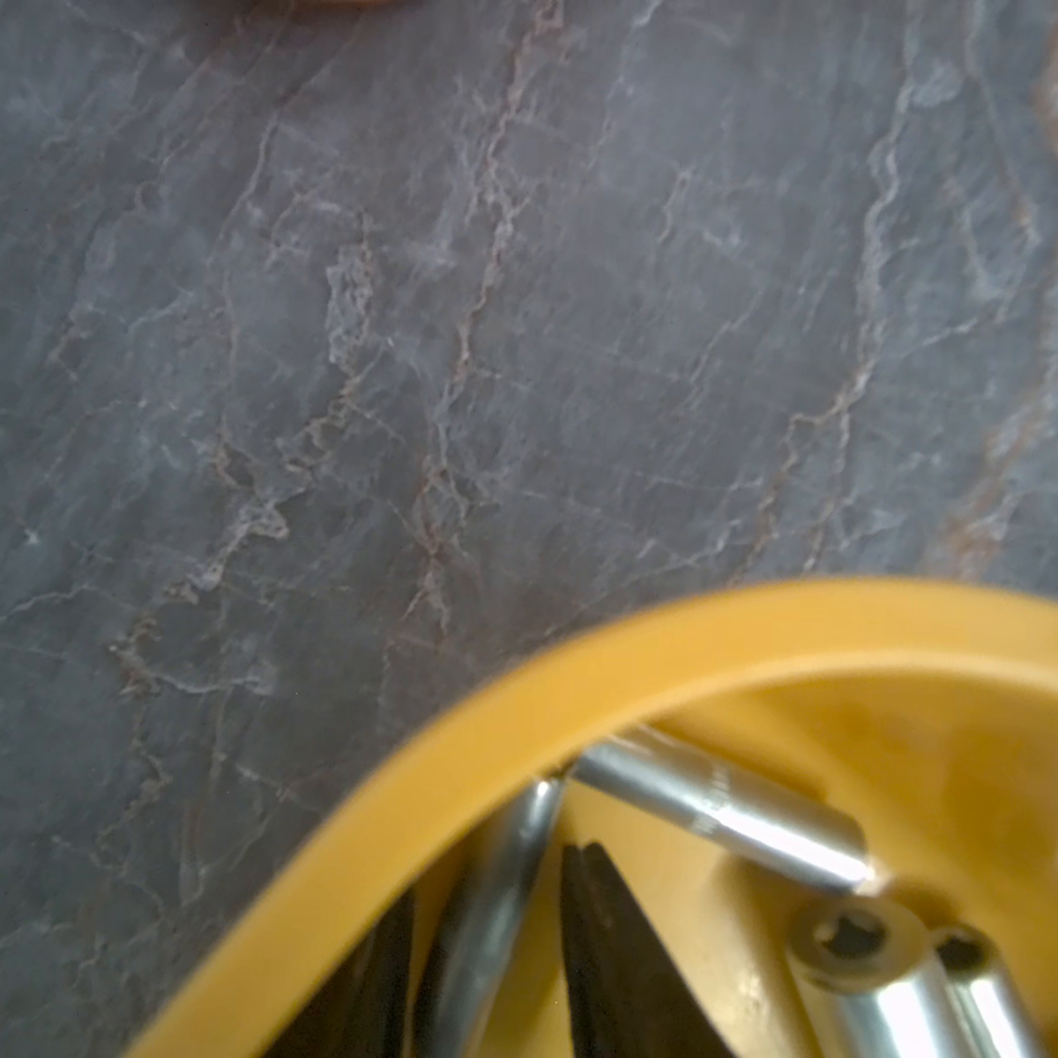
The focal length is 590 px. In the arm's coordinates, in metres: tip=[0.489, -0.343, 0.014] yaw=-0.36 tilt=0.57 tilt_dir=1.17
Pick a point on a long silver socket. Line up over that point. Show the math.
Long silver socket: at (499, 870)
Spot straight below the gripper: (485, 869)
Error right in the picture ≈ 0.002 m
Error up in the picture ≈ 0.001 m
Picture right, in the arm's axes = (cos(yaw), sin(yaw)) = (cos(-0.36), sin(-0.36)) = (0.936, -0.352)
Picture up, in the arm's axes = (-sin(yaw), cos(yaw)) = (0.352, 0.936)
Move = error right · picture right + error up · picture up = 0.002 · (0.936, -0.352) + 0.001 · (0.352, 0.936) = (0.002, 0.000) m
Goal = tip + move = (0.489, -0.343) + (0.002, 0.000) = (0.491, -0.343) m
Distance to move = √(0.002² + 0.000²) = 0.002 m
Lined up before the move (within 0.02 m)? 0.002 < 0.02, so yes
